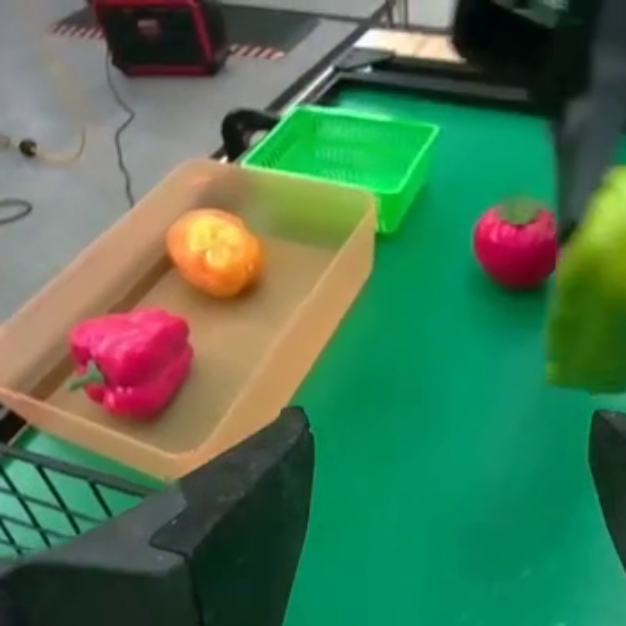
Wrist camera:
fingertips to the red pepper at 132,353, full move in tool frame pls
7.2 inches to the left, 3.3 inches down, 9.7 inches forward
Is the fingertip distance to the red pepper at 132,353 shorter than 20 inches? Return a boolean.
True
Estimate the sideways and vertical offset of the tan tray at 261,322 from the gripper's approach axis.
4.8 inches to the left, 3.8 inches down
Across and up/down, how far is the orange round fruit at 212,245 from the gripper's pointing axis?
6.1 inches to the left, 1.4 inches down
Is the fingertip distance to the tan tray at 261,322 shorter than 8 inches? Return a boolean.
False
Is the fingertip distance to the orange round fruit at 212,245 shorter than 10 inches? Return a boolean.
False
